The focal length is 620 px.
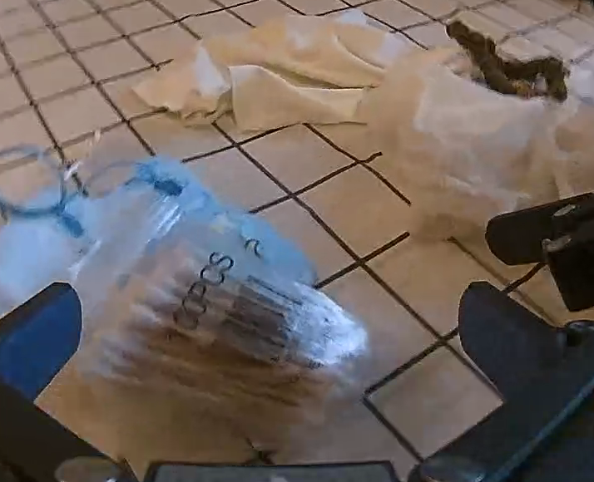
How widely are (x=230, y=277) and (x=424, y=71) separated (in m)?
0.179

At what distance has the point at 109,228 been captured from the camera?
199 millimetres

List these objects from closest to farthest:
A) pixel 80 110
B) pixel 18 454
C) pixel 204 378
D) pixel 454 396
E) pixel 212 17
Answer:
pixel 18 454 → pixel 204 378 → pixel 454 396 → pixel 80 110 → pixel 212 17

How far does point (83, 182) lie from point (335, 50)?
0.158 metres

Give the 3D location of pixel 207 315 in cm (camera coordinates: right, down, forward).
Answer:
(-2.5, 2.2, 17.7)

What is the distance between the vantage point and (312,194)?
0.898 ft

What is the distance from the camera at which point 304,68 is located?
1.091ft

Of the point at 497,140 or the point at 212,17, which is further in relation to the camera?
the point at 212,17

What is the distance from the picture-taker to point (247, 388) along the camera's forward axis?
6.80 inches

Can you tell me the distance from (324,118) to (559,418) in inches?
10.02

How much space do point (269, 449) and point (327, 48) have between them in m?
0.232

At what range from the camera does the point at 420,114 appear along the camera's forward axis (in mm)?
275

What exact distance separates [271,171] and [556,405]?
221 millimetres

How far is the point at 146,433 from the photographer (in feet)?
0.588

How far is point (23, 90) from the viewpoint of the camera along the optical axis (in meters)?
0.332

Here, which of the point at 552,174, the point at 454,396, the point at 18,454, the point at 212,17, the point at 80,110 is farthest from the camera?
the point at 212,17

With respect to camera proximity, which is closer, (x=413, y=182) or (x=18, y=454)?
(x=18, y=454)

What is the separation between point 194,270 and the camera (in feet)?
0.606

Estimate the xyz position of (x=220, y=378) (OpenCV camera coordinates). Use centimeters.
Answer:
(-2.1, 3.9, 17.1)

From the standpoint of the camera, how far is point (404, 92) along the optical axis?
11.62 inches

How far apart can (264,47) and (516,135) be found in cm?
15.8

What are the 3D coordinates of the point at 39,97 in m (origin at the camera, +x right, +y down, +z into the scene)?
(-0.147, -0.078, 0.326)
